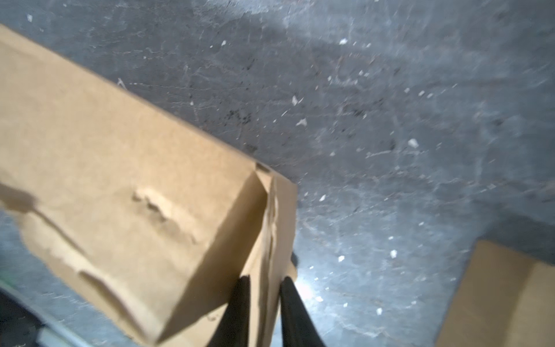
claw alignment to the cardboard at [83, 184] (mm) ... 64 to the left; 53 up
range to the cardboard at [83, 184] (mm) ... 71
